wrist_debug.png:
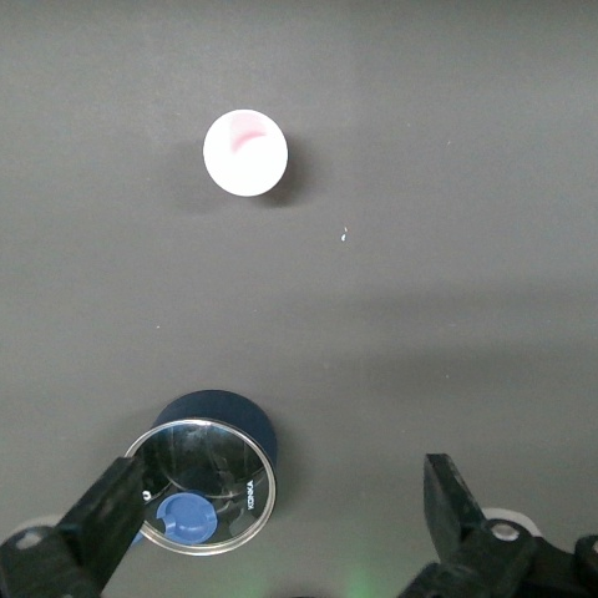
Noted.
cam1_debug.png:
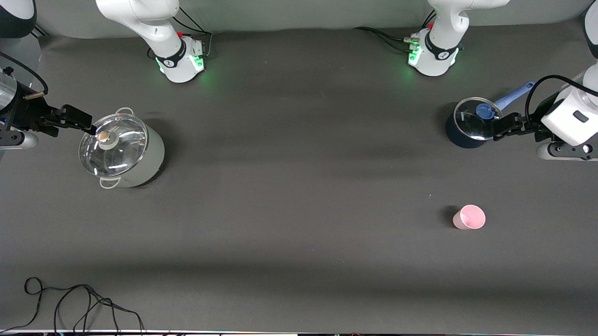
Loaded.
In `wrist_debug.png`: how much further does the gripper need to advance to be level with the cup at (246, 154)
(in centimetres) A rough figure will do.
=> approximately 33 cm
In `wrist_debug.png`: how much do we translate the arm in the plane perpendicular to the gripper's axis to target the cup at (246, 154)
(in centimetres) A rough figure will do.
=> left 6 cm / up 18 cm
